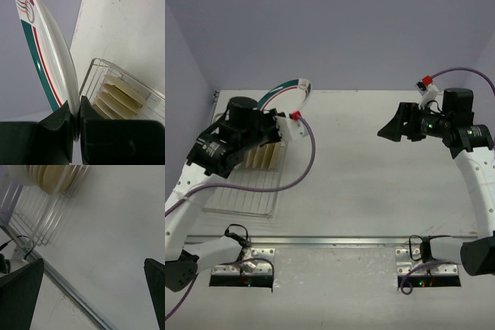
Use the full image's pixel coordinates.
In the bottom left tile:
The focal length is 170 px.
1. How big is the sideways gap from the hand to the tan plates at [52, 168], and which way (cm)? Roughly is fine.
left 12 centimetres
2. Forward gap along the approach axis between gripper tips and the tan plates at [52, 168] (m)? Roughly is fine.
0.38 metres
